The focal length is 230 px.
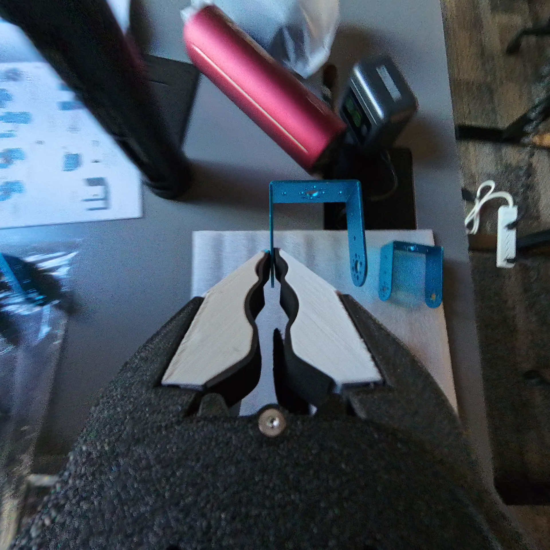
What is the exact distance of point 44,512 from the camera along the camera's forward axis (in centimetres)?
4.3

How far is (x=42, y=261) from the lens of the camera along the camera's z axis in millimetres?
246

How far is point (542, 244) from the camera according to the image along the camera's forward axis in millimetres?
1020

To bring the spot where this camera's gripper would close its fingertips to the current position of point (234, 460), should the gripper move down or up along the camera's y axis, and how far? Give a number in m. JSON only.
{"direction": "down", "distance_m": 0.052}

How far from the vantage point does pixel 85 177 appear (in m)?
0.264

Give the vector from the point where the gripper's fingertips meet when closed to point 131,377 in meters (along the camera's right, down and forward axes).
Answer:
(-0.039, 0.044, -0.087)

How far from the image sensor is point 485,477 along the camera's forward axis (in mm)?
239

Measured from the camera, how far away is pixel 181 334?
0.256ft

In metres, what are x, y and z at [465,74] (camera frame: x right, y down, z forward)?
(1.055, -1.109, 1.279)

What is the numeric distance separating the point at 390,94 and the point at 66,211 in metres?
0.370

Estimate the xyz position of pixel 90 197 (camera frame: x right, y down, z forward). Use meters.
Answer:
(-0.209, -0.087, 0.261)

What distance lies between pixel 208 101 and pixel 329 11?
172 millimetres

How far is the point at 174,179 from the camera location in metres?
0.241

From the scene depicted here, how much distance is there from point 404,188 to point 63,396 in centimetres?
43.6

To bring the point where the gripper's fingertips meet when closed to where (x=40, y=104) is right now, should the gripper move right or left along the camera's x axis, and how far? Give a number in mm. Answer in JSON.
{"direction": "left", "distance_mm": 274}

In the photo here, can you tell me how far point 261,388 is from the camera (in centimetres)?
23.6

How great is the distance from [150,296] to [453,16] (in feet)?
7.291

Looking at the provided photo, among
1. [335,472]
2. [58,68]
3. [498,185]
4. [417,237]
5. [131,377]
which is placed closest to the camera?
[335,472]

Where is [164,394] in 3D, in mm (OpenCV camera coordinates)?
(-29, 31, 61)

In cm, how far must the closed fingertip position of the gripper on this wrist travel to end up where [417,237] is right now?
21.4

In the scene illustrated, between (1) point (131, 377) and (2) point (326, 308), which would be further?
(2) point (326, 308)

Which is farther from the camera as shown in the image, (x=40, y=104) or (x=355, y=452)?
(x=40, y=104)

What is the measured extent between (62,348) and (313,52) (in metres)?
0.430

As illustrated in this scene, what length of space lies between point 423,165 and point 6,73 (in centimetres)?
51.8

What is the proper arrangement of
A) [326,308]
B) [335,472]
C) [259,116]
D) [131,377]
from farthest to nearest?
[259,116], [326,308], [131,377], [335,472]

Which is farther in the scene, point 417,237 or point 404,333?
point 417,237

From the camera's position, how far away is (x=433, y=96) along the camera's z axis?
1.032 feet
